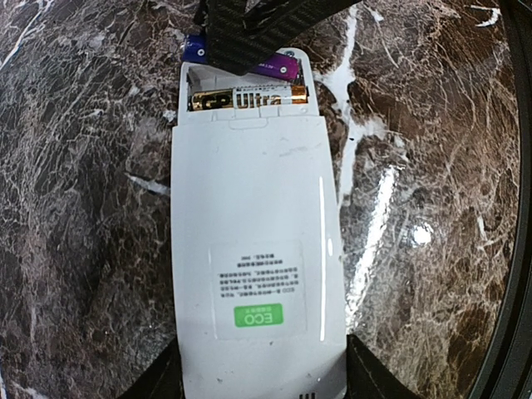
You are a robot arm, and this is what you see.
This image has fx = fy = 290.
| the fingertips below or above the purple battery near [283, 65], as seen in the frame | below |
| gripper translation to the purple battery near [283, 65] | right: 1 cm; up: 9 cm; forward: 5 cm |
